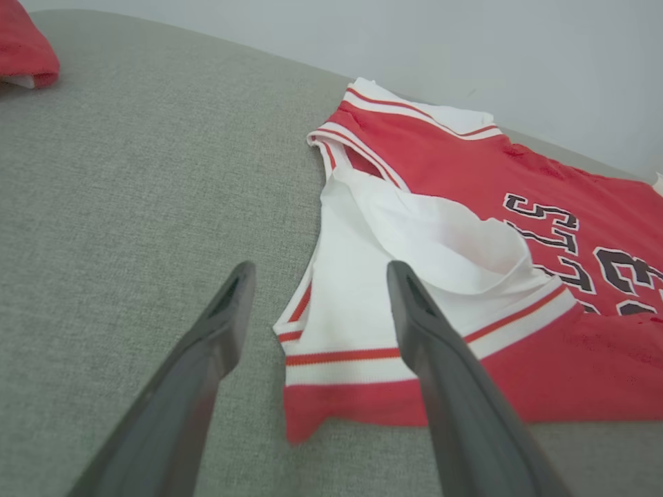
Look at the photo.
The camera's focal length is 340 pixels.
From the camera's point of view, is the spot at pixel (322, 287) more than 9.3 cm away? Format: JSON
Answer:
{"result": true}
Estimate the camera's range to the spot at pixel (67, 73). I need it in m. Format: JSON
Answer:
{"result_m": 0.214}
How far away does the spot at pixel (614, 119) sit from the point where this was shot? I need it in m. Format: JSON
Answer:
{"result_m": 0.606}
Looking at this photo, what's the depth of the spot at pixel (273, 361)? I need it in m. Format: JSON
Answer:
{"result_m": 0.136}
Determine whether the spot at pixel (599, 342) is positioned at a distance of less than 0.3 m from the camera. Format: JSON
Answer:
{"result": true}
